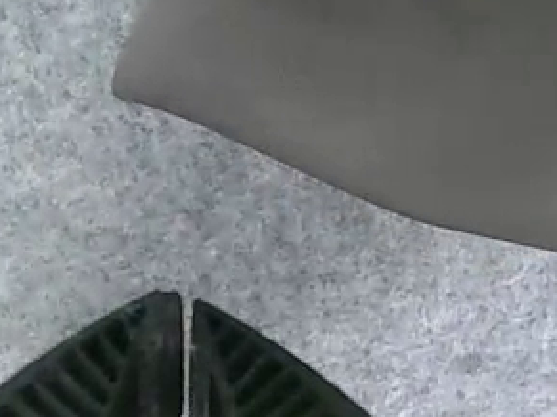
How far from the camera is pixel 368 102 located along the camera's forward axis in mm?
193

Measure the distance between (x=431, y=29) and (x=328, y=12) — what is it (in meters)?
0.023

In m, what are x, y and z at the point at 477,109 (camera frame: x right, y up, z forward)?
(0.044, 0.022, 0.194)

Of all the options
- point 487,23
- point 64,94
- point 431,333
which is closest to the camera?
point 487,23

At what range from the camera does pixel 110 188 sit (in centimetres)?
22.8

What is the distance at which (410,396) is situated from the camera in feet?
0.846

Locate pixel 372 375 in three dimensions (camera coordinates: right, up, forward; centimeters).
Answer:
(2.7, -4.9, 25.5)

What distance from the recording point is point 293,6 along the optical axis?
0.187 metres

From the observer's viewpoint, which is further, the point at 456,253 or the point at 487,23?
the point at 456,253

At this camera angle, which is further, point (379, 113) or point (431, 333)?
point (431, 333)

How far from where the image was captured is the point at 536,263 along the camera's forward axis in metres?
0.243

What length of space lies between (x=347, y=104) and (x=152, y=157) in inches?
2.35

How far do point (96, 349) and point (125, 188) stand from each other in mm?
114

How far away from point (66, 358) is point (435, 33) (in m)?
0.113

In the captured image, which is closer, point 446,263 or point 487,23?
point 487,23

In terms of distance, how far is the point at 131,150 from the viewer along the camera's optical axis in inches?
8.85

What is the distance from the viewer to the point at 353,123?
19.4cm

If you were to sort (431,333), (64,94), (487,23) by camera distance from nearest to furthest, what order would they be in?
(487,23), (64,94), (431,333)

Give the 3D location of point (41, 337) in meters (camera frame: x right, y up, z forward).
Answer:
(-0.068, -0.037, 0.244)

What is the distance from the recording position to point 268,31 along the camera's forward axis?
188 millimetres

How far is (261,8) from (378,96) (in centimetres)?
3.2

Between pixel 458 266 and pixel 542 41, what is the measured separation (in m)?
0.075

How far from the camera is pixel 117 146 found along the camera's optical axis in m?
0.224
